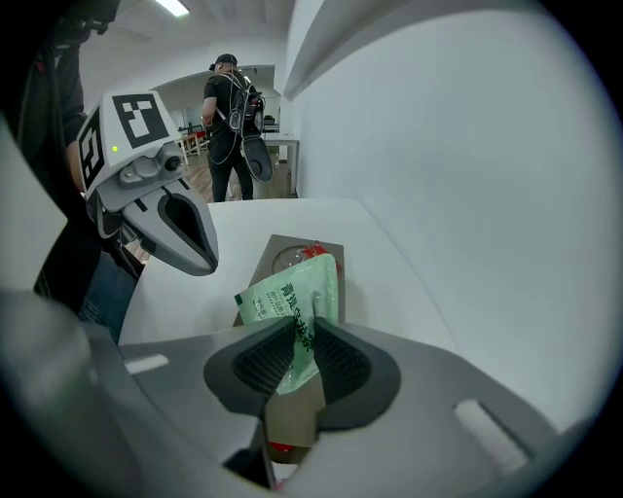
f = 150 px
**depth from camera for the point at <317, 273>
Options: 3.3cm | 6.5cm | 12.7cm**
12.7cm

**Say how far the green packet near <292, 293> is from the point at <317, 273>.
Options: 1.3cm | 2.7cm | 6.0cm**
2.7cm

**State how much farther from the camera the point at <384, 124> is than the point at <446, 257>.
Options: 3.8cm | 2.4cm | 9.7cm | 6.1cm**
9.7cm

